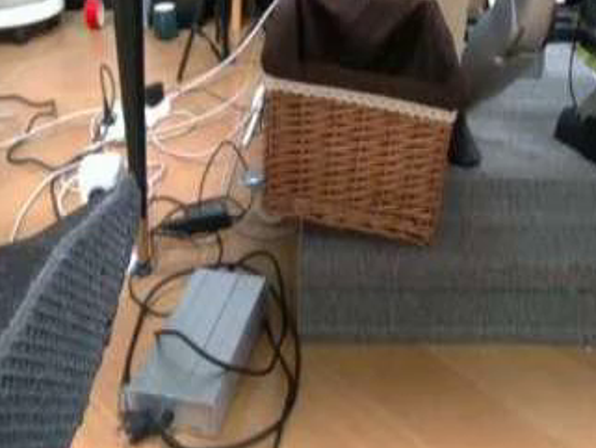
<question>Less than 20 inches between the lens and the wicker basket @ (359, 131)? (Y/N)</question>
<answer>N.</answer>
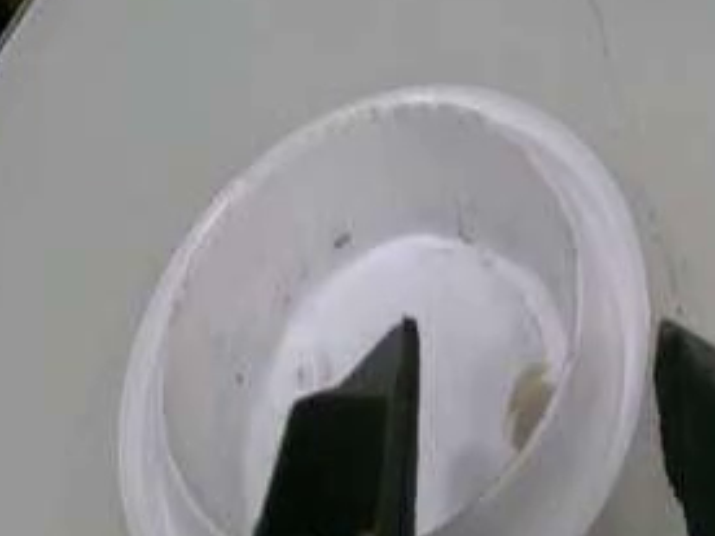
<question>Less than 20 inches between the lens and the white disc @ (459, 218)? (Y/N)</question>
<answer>Y.</answer>
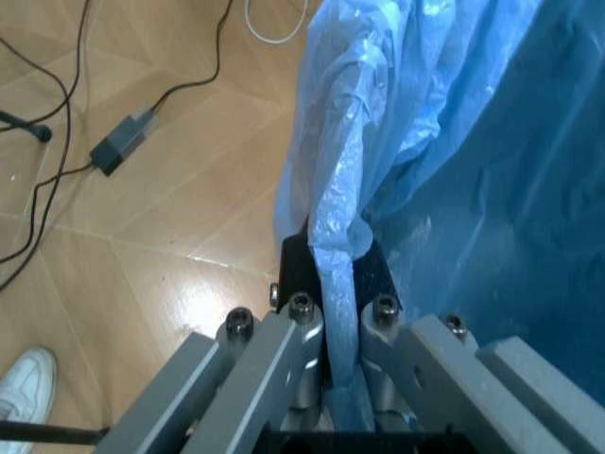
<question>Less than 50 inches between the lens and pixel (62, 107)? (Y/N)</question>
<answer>Y.</answer>
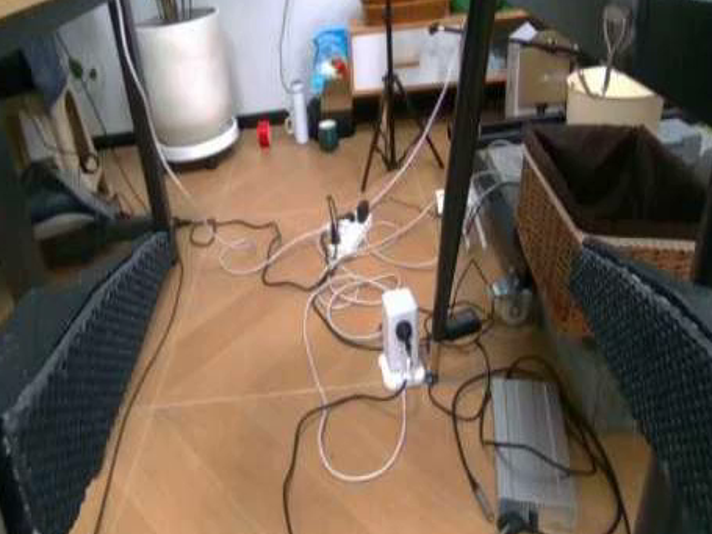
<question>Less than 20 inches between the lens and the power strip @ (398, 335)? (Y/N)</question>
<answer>N.</answer>
